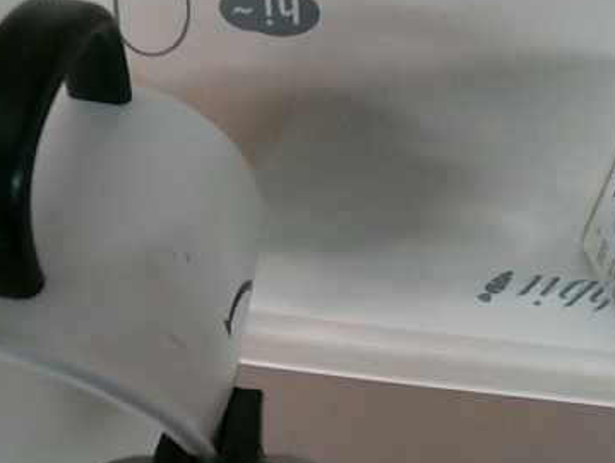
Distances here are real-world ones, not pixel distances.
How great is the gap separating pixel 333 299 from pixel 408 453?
107 mm

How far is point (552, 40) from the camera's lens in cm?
18.8

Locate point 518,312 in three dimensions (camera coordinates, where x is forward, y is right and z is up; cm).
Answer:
(25.8, 7.9, -3.0)

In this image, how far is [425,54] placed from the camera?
192 millimetres

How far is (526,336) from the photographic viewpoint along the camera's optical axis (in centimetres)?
26.6

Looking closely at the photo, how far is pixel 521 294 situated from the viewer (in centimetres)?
25.1

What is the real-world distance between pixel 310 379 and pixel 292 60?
0.488 feet

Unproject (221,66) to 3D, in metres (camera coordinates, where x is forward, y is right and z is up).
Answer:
(0.197, -0.026, 0.050)

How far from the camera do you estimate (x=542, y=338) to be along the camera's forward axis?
0.266 meters

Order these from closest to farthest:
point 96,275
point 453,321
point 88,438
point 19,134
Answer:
point 19,134, point 96,275, point 88,438, point 453,321

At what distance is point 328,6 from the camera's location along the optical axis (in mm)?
184

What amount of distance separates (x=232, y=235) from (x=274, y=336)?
0.112m

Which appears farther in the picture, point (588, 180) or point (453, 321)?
point (453, 321)

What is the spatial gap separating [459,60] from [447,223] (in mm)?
61

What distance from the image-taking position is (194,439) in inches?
5.17

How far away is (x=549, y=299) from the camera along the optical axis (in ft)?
0.829

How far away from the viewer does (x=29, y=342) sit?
0.375 ft

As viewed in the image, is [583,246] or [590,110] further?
[583,246]

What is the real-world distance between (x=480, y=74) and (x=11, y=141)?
5.50 inches

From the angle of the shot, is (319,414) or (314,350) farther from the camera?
(319,414)

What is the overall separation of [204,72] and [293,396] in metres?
0.159

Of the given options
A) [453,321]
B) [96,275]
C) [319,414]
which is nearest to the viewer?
[96,275]

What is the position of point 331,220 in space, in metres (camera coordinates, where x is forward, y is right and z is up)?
(0.233, 0.008, 0.004)
